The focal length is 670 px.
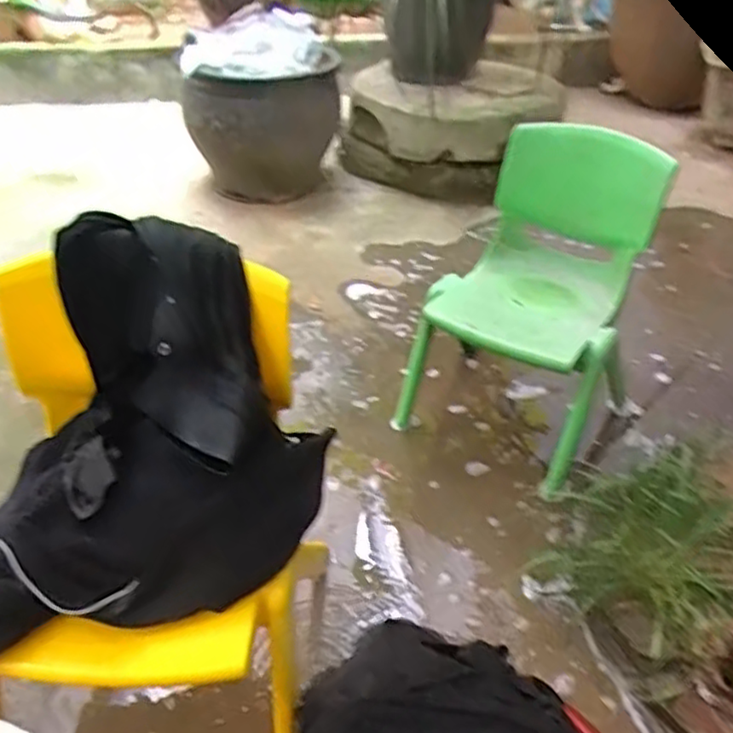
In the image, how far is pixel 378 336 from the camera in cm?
140.0

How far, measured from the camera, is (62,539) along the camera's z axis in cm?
57.0

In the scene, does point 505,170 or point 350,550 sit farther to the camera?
point 505,170

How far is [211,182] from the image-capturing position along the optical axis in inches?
74.13

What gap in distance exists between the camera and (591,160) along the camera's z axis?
3.382 feet

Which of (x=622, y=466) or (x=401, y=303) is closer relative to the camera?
(x=622, y=466)

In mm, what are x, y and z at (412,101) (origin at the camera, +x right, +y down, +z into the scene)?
(114, -664, 1687)

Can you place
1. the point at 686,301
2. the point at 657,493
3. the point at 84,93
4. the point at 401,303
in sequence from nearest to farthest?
the point at 657,493, the point at 401,303, the point at 686,301, the point at 84,93

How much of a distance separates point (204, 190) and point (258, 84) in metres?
0.327

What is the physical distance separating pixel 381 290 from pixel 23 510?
1.028 m

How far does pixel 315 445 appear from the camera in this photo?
711 millimetres

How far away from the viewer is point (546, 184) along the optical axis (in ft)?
3.535

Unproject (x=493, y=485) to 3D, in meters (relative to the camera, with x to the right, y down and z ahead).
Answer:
(0.205, 0.193, 1.094)

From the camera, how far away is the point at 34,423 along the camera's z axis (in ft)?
3.965

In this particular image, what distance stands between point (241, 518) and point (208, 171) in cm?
143.3

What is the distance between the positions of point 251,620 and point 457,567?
430 mm

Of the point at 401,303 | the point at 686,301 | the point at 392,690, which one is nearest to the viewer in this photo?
the point at 392,690

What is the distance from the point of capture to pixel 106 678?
0.578 metres

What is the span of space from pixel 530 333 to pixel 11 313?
2.213ft

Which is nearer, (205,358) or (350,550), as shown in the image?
(205,358)

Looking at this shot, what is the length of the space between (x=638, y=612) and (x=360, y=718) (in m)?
0.469

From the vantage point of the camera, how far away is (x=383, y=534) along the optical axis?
3.333 feet

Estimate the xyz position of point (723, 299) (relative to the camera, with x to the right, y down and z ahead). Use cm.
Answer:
(103.0, -19.3, 194.8)
